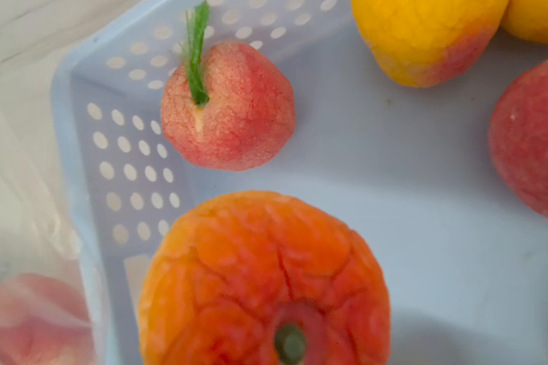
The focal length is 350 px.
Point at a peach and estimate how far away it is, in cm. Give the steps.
Position in the image: (264, 328)
Edges: (140, 342), (389, 342)
Size in the image = 389 - 140 = 249 px
Actual size ≈ 4.6 cm
Distance = focal length × actual size / size in the image = 350 × 4.6 / 249 = 6.5 cm
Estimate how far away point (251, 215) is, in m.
0.069
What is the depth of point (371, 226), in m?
0.179
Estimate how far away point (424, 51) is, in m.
0.133
